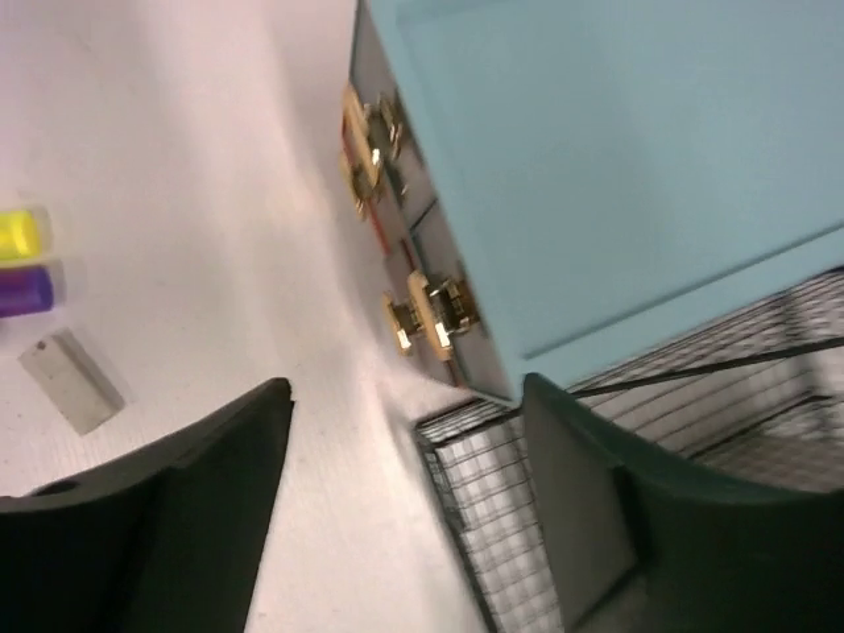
gripper to the yellow cap at pixel (19, 227): go left or go right? Use a full sentence.

The yellow cap at pixel (19, 227) lies to the gripper's left.

